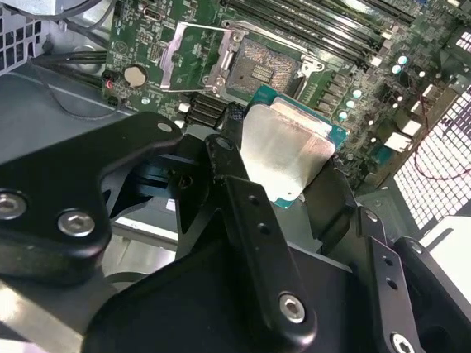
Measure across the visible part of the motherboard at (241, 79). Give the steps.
True size ≈ 32.4 cm
Opposite edges: (103, 79), (445, 79)
Size in the image = 445 - 103 = 342 px
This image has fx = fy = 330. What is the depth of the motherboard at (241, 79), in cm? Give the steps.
Distance from the camera = focal length · true size / size in the image = 330 · 32.4 / 342 = 31.3 cm
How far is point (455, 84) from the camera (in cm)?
29.0
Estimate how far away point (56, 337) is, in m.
0.06
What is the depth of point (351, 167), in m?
0.38
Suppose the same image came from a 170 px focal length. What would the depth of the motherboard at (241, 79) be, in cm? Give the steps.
Distance from the camera = focal length · true size / size in the image = 170 · 32.4 / 342 = 16.1 cm
